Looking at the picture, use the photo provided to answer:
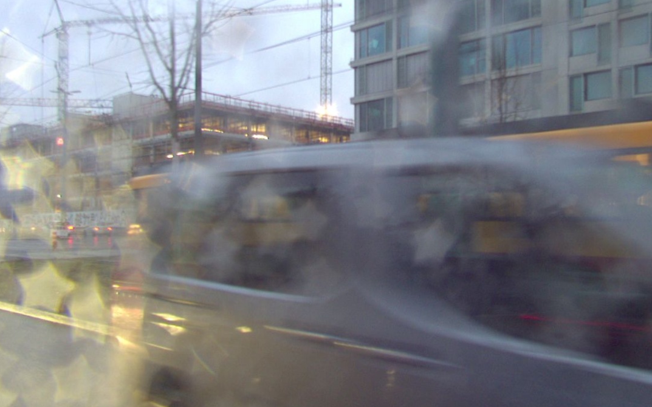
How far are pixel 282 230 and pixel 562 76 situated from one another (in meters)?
38.4

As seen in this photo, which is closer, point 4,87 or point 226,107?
point 4,87

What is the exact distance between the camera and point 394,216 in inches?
73.8

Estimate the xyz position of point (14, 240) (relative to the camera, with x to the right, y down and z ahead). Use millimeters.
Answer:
(-28150, 3250, 56170)

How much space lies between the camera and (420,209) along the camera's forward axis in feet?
6.37

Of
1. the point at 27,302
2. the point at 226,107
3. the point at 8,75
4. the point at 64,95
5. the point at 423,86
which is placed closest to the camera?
the point at 27,302

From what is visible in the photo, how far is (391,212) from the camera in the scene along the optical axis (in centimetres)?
193

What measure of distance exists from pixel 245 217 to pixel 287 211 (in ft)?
0.67

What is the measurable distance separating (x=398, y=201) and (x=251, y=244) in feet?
2.69

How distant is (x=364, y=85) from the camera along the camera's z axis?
5132 centimetres

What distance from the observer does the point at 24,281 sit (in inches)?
593

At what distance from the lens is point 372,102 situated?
166 ft

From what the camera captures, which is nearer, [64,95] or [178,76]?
[178,76]

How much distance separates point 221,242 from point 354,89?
50570 mm

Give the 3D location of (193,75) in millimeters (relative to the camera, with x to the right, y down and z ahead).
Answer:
(-2089, -1974, 9697)

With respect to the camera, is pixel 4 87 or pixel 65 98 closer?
pixel 4 87

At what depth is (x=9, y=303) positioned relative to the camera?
404 inches

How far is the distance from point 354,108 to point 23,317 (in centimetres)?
4442

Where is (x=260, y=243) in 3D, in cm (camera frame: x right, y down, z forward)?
(-28, 17, 268)

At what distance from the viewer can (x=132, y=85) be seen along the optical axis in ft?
30.8

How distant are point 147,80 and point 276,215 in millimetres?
7565

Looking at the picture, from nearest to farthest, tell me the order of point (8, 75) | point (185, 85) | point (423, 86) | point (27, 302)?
1. point (185, 85)
2. point (27, 302)
3. point (8, 75)
4. point (423, 86)

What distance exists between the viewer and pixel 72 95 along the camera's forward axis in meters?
52.9
